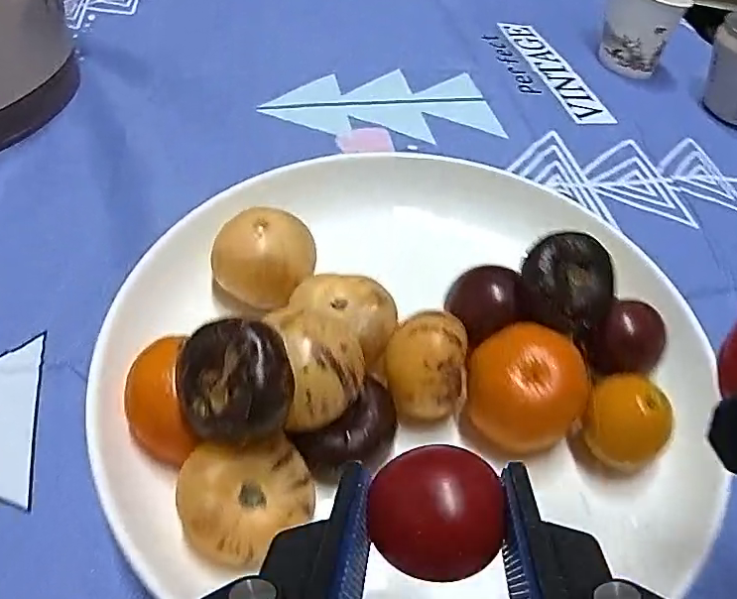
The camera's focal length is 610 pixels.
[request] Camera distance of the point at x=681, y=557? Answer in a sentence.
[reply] The point at x=681, y=557 is at a depth of 7.1 inches.
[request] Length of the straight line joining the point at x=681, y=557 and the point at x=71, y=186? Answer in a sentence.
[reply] The straight-line distance between the point at x=681, y=557 and the point at x=71, y=186 is 14.6 inches.
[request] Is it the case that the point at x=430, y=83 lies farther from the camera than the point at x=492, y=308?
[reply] yes
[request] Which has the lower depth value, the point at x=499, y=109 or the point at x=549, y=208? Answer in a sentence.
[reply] Between the point at x=499, y=109 and the point at x=549, y=208, the lens is nearest to the point at x=549, y=208.
